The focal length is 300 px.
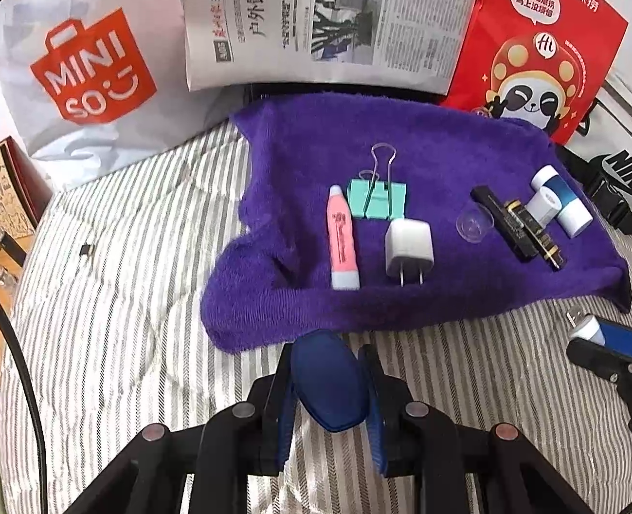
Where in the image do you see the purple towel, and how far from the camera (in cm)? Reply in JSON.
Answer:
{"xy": [430, 290], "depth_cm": 14.9}

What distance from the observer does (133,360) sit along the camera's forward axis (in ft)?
0.500

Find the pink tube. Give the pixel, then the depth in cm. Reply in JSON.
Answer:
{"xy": [343, 239], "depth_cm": 18.8}

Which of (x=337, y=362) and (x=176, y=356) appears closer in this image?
(x=337, y=362)

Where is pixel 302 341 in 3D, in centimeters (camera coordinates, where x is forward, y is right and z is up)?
(10.0, -0.5, -2.9)

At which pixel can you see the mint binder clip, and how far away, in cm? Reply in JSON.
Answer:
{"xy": [378, 196], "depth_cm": 20.8}

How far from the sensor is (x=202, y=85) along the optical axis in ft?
0.608

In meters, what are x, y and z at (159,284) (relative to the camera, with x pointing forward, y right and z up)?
(0.182, -0.106, -0.017)

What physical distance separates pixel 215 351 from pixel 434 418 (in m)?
0.130

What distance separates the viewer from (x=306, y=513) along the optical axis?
4.44 inches

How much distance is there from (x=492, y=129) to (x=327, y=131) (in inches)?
7.58

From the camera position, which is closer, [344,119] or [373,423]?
[373,423]

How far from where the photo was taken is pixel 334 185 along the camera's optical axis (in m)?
0.218

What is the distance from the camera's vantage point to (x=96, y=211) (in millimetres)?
214

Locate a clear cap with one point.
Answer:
[473, 226]

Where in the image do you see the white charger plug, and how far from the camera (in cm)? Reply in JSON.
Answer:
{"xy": [407, 245], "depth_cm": 17.2}

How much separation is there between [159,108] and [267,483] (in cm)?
28.0

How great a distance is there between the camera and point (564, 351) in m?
0.168

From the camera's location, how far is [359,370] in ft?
0.298

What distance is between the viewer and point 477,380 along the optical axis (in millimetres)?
158

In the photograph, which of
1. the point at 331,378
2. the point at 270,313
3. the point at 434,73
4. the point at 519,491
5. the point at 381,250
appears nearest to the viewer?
the point at 519,491

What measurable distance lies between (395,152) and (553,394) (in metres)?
0.248
